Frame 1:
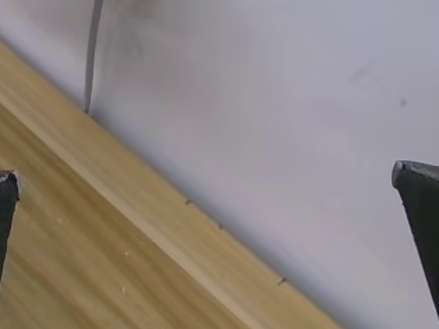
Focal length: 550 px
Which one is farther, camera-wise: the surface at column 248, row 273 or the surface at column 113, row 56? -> the surface at column 113, row 56
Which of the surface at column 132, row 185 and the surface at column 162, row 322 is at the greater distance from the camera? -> the surface at column 132, row 185
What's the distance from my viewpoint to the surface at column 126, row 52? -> around 46.9 cm
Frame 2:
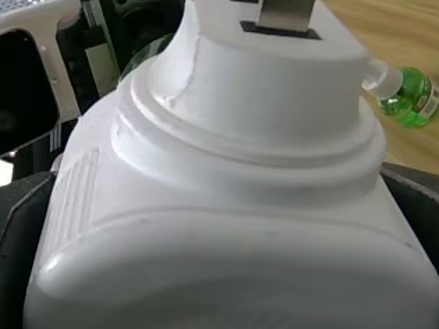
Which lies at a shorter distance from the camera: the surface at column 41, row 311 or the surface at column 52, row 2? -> the surface at column 41, row 311
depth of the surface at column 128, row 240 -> around 6.2 cm
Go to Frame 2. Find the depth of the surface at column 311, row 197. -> around 6.9 cm
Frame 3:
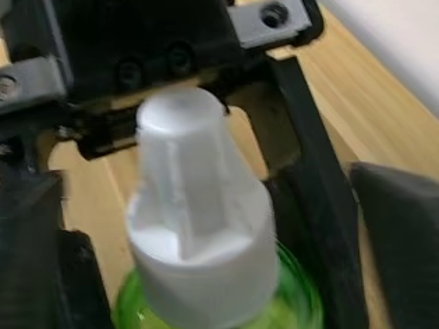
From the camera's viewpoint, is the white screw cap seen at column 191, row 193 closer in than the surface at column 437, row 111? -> yes
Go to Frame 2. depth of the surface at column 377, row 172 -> around 7.4 cm
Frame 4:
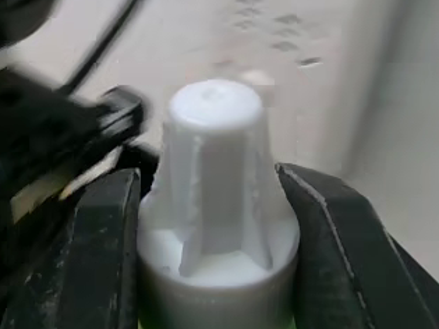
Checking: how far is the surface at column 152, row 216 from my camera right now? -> around 8.1 cm
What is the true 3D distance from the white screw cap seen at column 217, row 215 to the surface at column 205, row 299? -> around 1.2 cm
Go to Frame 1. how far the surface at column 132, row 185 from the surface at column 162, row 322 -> around 12.1 cm
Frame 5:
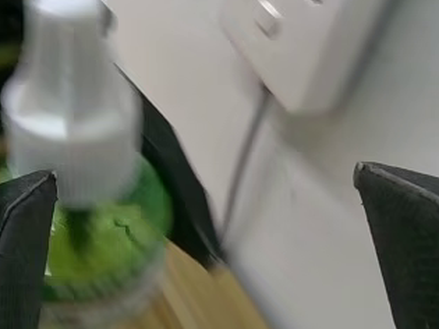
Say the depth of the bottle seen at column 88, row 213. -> around 12.0 cm
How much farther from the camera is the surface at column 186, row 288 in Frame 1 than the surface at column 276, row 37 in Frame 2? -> 32.6 cm
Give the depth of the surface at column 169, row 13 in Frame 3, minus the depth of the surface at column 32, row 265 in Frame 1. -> -27.2 cm
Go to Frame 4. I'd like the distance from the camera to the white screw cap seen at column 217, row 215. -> around 7.7 cm
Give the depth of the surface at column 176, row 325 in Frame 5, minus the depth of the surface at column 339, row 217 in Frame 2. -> 31.1 cm
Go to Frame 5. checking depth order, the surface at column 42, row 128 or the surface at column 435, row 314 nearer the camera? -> the surface at column 435, row 314
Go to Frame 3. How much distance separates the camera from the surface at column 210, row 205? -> around 9.7 cm
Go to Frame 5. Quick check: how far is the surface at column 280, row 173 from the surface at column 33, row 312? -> around 28.9 cm
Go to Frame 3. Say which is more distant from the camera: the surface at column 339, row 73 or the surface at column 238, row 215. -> the surface at column 339, row 73
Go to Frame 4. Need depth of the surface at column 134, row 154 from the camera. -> around 13.5 cm
